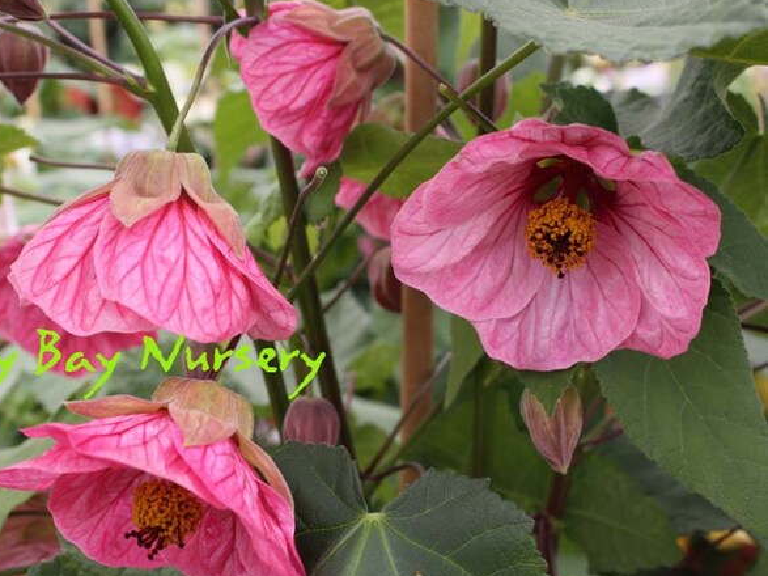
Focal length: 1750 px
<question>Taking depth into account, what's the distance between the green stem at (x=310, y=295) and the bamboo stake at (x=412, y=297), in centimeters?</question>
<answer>The real-world distance between the green stem at (x=310, y=295) and the bamboo stake at (x=412, y=297) is approximately 4.5 centimeters.</answer>
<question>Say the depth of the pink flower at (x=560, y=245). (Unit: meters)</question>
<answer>From where the picture was taken, the pink flower at (x=560, y=245) is about 0.368 meters away.</answer>
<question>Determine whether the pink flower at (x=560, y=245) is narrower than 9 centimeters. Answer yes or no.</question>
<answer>Yes</answer>
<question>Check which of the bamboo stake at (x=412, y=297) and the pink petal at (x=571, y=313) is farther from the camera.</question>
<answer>Between the pink petal at (x=571, y=313) and the bamboo stake at (x=412, y=297), the one that lies farther from the camera is the bamboo stake.</answer>
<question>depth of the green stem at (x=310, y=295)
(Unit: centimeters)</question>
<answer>The green stem at (x=310, y=295) has a depth from the camera of 40.0 centimeters.</answer>
